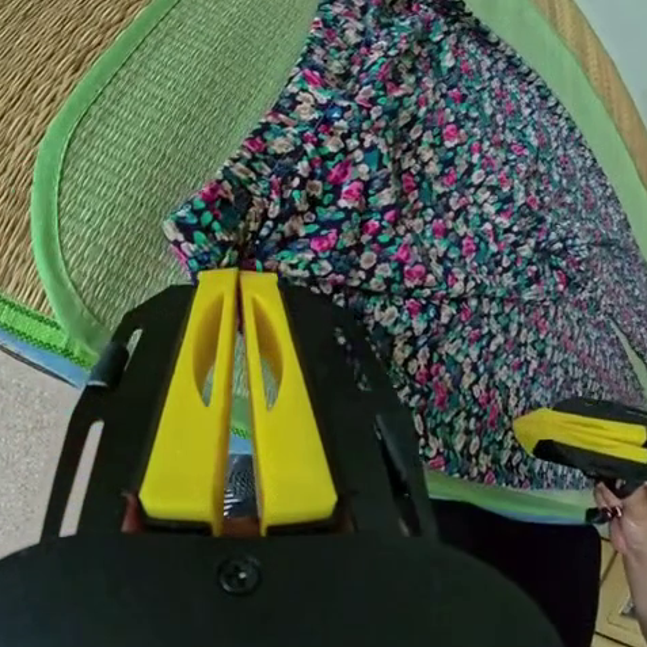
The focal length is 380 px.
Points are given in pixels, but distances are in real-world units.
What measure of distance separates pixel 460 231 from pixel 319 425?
11.45 inches

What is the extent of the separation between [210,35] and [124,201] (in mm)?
138

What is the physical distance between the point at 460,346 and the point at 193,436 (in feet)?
0.946

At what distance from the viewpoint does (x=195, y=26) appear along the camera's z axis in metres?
0.203

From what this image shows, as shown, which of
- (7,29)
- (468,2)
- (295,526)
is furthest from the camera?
(468,2)

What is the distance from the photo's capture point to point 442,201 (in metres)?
0.315

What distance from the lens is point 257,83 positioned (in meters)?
0.229

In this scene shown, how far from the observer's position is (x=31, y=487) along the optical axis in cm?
61.0

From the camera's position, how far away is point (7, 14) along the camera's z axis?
13.4 centimetres

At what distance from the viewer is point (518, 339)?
0.379m

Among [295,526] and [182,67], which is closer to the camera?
[295,526]

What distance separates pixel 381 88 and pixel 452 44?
0.168m

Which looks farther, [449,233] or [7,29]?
[449,233]

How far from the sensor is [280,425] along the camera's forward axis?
0.257 ft

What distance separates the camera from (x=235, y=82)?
0.721ft

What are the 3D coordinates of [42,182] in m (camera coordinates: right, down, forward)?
(-0.147, -0.075, 0.158)

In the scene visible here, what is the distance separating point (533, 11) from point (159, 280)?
76.2cm

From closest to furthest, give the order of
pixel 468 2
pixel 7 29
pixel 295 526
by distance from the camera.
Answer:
pixel 295 526 → pixel 7 29 → pixel 468 2

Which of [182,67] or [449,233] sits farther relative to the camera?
[449,233]

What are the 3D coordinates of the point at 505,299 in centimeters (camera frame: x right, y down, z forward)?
(17.9, -2.1, 36.0)

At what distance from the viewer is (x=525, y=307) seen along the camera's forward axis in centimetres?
38.5

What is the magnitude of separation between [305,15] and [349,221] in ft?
0.596

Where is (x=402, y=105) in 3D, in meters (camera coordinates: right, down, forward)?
(0.073, -0.179, 0.290)
